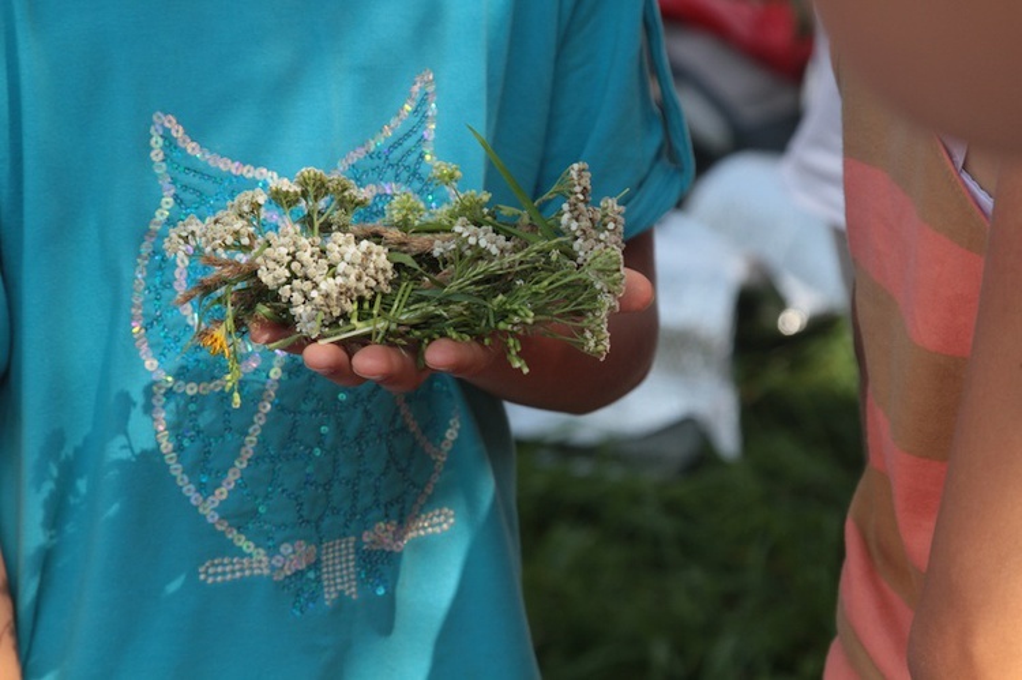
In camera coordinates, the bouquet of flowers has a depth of 87.0 cm.
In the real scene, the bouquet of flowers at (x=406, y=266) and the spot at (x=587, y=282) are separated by 7.4 cm, point to point.
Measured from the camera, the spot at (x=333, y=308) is 83.3 cm away.
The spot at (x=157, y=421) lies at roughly 92.4 cm from the camera.
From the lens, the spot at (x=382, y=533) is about 96.5 cm away.
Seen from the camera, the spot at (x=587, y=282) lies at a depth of 85.0 cm.
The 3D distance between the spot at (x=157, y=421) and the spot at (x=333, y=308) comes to 13.0 cm.
